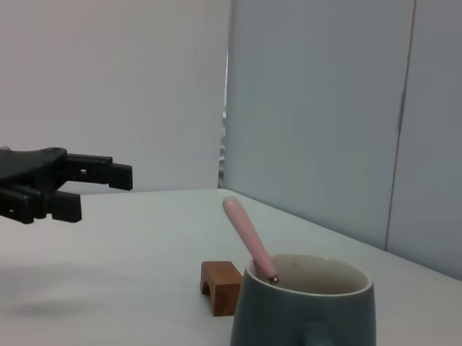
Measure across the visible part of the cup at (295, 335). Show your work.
Real size ≈ 8.8 cm
Opposite edges: (231, 335), (374, 335)
Size in the image = 374 - 231 = 143 px
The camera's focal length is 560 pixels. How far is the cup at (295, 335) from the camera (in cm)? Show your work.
Distance = focal length × real size / size in the image = 560 × 8.8 / 143 = 34.5 cm
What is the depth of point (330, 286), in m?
0.383
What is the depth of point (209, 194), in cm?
100.6
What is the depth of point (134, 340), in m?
0.435
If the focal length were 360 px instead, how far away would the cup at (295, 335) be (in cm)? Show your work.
Distance = focal length × real size / size in the image = 360 × 8.8 / 143 = 22.2 cm
